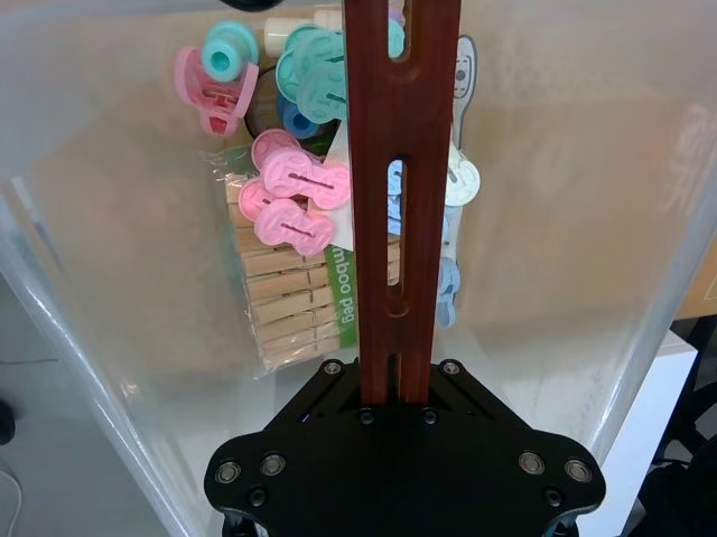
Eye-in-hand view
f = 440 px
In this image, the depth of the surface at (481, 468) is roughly 108 millimeters.
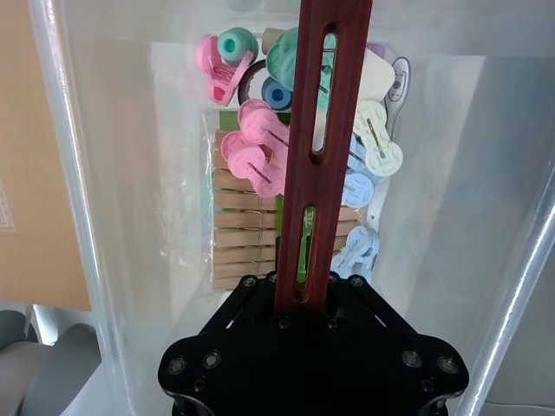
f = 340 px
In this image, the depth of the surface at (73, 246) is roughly 471 millimeters.
